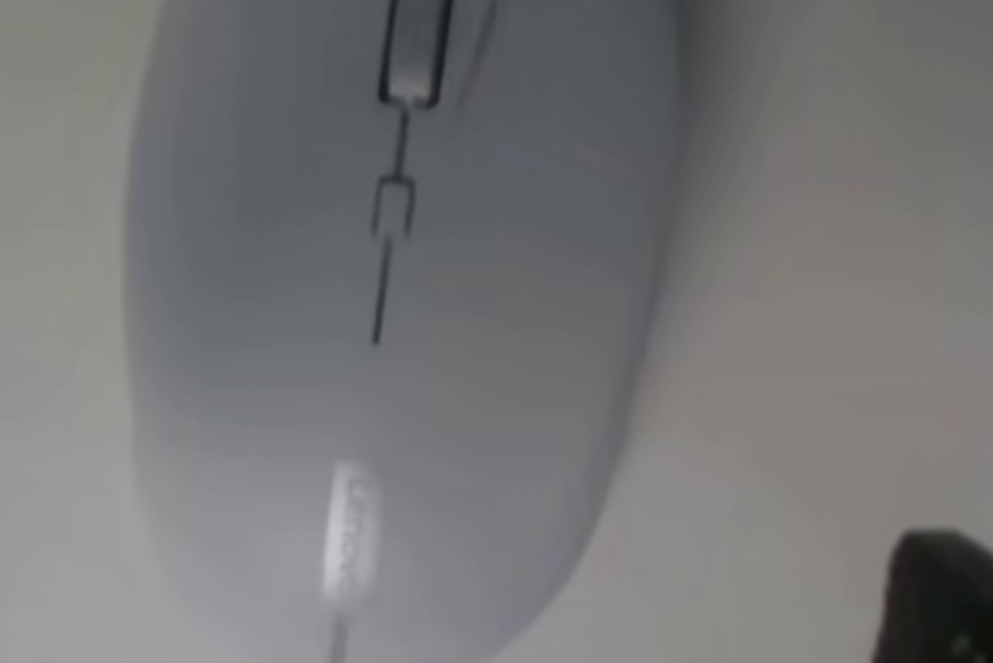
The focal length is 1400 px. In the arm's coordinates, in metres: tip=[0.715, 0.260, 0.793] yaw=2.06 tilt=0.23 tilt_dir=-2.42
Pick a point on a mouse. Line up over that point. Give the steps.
Mouse: pixel (396, 250)
Spot straight below the gripper: (406, 478)
Error right in the picture: about 0.000 m
Error up in the picture: about 0.025 m
Picture right, in the arm's axes = (cos(yaw), sin(yaw)) = (cos(2.06), sin(2.06)) = (-0.470, 0.883)
Picture up, in the arm's axes = (-sin(yaw), cos(yaw)) = (-0.883, -0.470)
Move = error right * picture right + error up * picture up = 0.000 * (-0.470, 0.883) + 0.025 * (-0.883, -0.470) = (-0.022, -0.012) m
Target = tip + move = (0.715, 0.260) + (-0.022, -0.012) = (0.693, 0.248) m
Length of the move = sqrt((-0.022)^2 + (-0.012)^2) = 0.025 m
Already lined up (within 0.02 m)? 0.025 >= 0.02, so no
